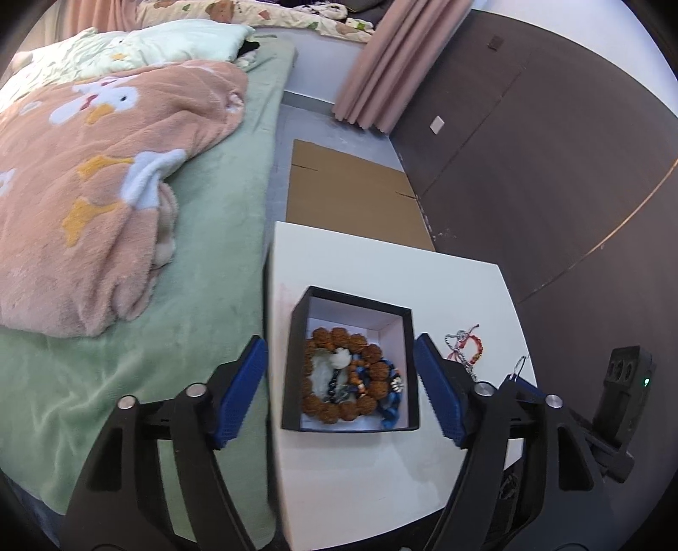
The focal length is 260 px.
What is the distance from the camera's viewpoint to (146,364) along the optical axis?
17.3cm

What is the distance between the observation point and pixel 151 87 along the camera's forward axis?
24.0 cm

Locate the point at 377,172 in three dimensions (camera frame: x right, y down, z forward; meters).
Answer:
(0.209, -0.543, 1.348)

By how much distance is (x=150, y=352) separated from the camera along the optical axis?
0.590 ft

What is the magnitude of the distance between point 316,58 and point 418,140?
817mm

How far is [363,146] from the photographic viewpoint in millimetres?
1467

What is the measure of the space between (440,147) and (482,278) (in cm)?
103.7

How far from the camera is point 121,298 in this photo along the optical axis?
172 millimetres

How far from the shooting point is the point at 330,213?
3.395 ft

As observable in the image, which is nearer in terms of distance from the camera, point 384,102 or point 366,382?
point 366,382

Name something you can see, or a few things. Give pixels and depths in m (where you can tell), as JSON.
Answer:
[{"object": "pink blanket", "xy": [85, 191]}, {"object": "blue bead bracelet", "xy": [392, 407]}, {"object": "white table", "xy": [382, 466], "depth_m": 0.204}, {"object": "green sheet", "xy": [204, 271], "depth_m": 0.245}, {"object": "brown bead bracelet", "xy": [335, 413]}, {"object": "dark wall", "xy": [551, 170], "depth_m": 0.617}]

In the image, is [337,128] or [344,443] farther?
[337,128]

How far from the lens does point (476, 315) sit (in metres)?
0.37

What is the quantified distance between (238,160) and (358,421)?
38.7 cm

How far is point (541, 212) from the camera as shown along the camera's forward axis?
66.7cm

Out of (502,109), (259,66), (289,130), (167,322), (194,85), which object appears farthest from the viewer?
(289,130)

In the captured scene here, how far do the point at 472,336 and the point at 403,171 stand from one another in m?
1.36

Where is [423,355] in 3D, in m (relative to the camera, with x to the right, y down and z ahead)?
(0.036, 0.035, 0.103)
